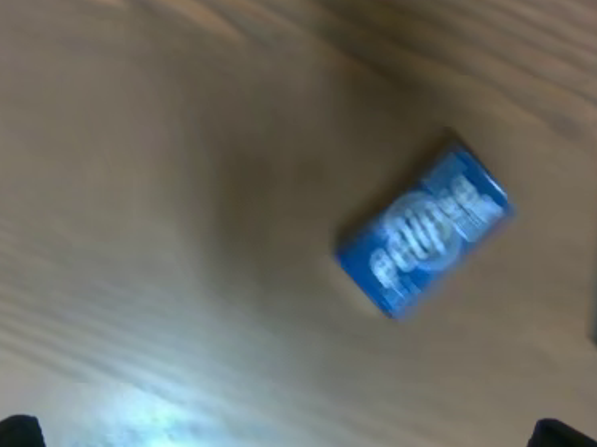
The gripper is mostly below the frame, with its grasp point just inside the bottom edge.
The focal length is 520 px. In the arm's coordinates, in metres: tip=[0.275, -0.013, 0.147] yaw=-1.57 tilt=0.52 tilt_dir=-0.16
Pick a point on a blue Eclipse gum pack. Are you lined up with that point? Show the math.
Blue Eclipse gum pack: pixel (439, 220)
Spot straight below the gripper: (248, 350)
Error right in the image ≈ 0.085 m
Error up in the image ≈ 0.061 m
Image right, in the arm's axes = (cos(yaw), sin(yaw)) = (cos(-1.57), sin(-1.57)) = (0.001, -1.000)
Image up, in the arm's axes = (-sin(yaw), cos(yaw)) = (1.000, 0.001)
Move = error right · image right + error up · image up = 0.085 · (0.001, -1.000) + 0.061 · (1.000, 0.001) = (0.061, -0.085) m
New position = tip + move = (0.275, -0.013) + (0.061, -0.085) = (0.336, -0.098) m
Distance to move = √(0.061² + (-0.085)²) = 0.105 m
Lined up (within 0.02 m)? 0.105 ≥ 0.02, so no
